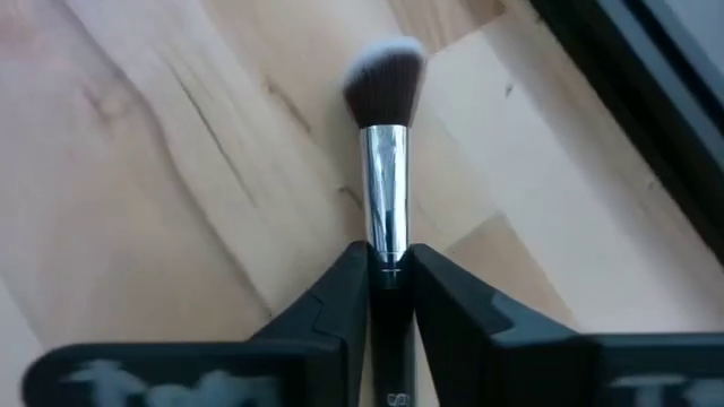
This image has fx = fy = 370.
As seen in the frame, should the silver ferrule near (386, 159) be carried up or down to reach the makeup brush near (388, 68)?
Up
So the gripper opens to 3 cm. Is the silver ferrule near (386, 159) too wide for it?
No
